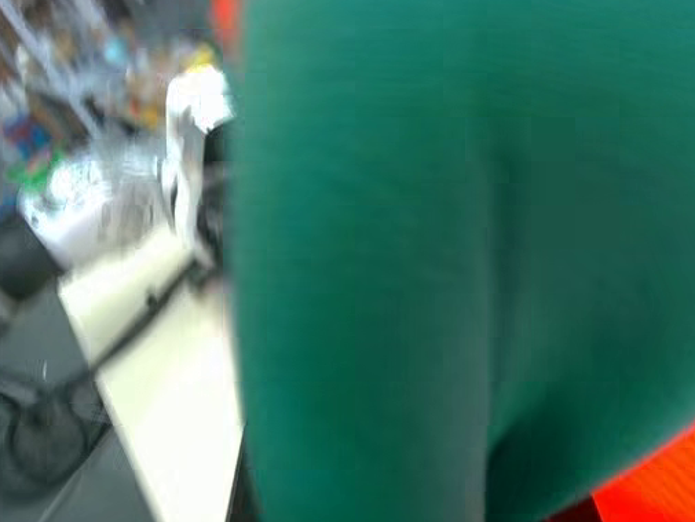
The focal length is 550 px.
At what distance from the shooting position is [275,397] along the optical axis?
0.053m

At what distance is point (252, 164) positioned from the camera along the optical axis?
0.172 feet

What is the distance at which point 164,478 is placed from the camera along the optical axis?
0.335m

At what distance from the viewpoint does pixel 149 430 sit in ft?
1.220

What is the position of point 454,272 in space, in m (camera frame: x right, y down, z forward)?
(0.011, 0.001, 0.054)

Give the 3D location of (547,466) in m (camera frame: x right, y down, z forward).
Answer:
(0.023, 0.024, 0.062)

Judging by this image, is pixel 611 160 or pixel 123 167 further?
pixel 123 167

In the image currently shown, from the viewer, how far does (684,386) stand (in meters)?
0.062

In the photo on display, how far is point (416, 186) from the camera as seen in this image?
0.052 m

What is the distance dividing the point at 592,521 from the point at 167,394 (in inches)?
14.77

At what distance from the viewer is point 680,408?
6.3 centimetres

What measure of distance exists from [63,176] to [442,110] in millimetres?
370

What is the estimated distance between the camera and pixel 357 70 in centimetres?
5.1

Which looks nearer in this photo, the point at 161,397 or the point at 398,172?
the point at 398,172

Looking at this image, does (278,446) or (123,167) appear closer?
(278,446)

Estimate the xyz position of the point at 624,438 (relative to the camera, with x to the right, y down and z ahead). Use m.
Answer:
(0.032, 0.021, 0.062)

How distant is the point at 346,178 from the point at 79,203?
337mm

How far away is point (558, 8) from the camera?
53 millimetres

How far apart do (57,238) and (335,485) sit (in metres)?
0.338
